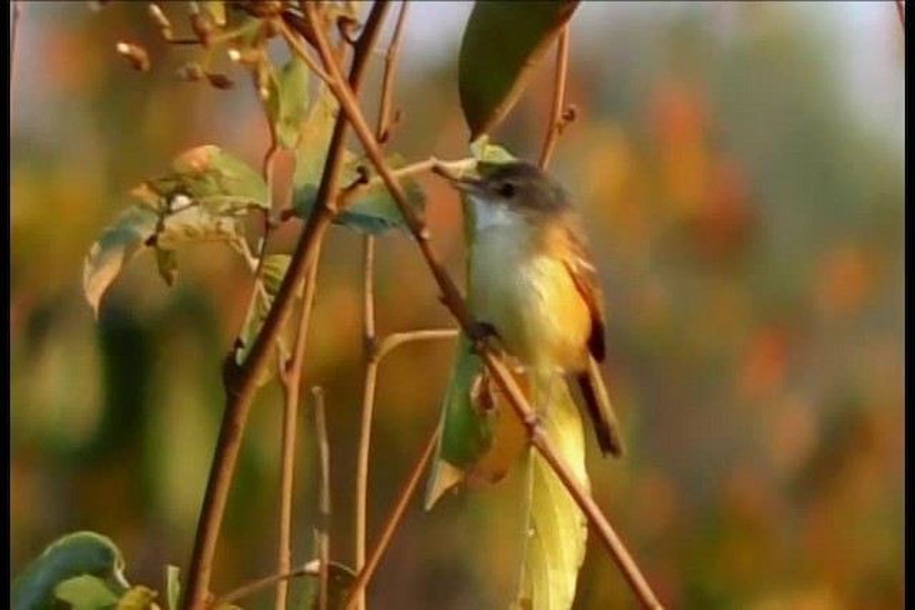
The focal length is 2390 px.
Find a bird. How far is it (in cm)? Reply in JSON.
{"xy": [538, 283], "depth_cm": 79.2}
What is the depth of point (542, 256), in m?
0.800
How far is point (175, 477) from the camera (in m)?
1.068
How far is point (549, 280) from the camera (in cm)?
79.7
